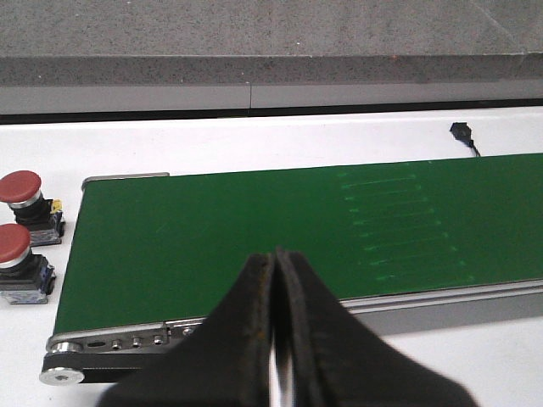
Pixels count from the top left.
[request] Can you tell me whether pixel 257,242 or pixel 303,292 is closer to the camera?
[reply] Pixel 303,292
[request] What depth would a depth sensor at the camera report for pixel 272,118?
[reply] Around 59.2cm
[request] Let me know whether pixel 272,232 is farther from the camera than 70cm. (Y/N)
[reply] N
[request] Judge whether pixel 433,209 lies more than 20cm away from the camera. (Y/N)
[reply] Y
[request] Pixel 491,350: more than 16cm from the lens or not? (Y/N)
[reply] Y
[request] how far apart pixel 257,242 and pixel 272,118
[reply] Around 28.0cm
